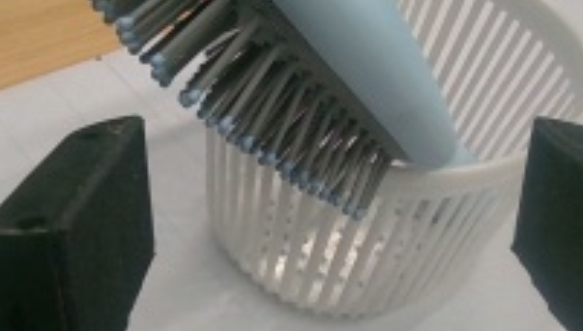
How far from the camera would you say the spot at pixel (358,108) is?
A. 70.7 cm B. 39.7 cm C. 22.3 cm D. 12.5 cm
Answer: D
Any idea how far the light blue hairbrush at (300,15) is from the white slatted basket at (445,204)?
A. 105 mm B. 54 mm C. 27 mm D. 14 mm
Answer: A
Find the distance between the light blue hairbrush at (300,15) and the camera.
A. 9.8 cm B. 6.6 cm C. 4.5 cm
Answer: A
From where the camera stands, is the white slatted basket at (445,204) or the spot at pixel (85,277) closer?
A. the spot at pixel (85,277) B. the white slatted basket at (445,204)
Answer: A
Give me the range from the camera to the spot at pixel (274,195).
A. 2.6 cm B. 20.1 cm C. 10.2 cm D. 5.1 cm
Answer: B
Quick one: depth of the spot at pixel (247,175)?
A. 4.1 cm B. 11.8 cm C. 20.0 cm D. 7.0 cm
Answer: C
